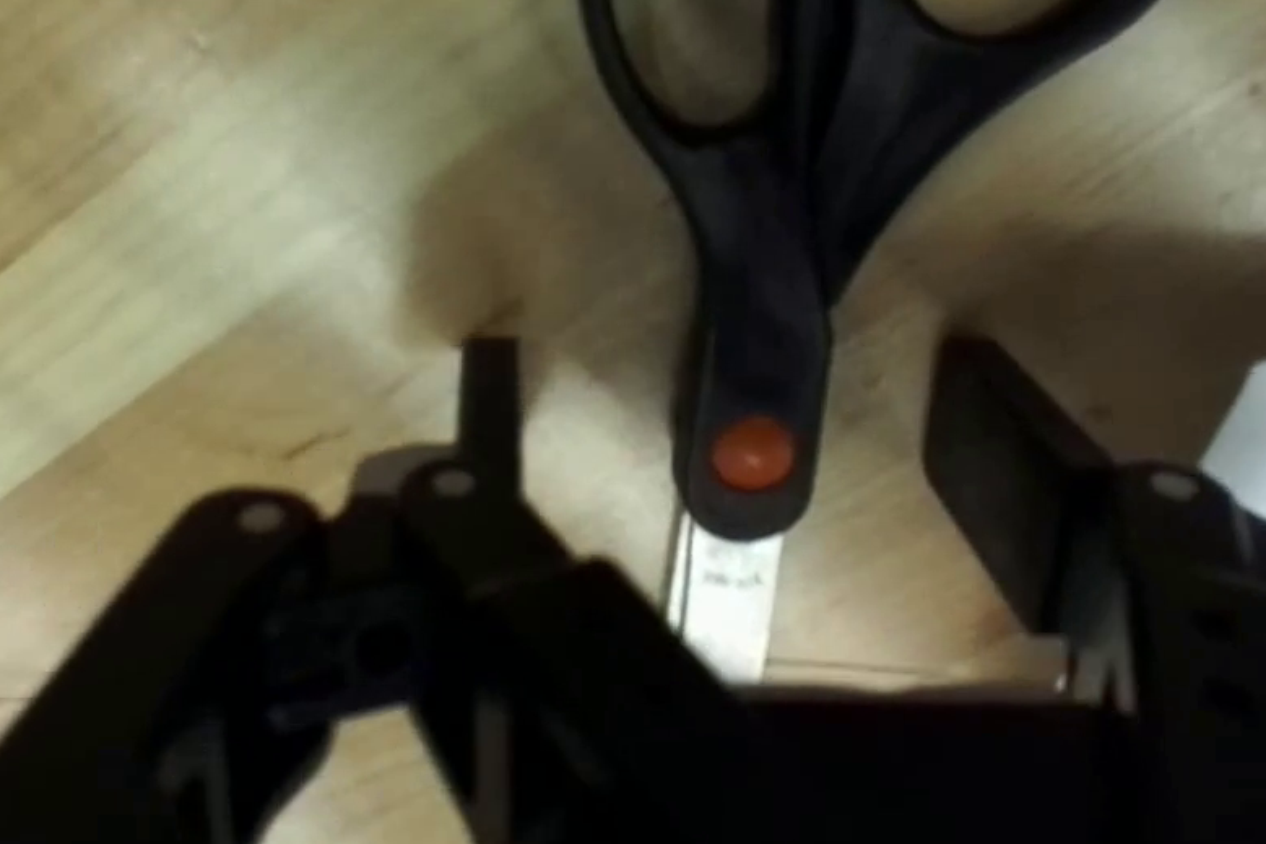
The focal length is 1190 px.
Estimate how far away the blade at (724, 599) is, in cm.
17.6
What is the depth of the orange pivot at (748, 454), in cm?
16.6
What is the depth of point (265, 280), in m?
0.174
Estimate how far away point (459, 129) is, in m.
0.164
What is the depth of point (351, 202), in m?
0.169
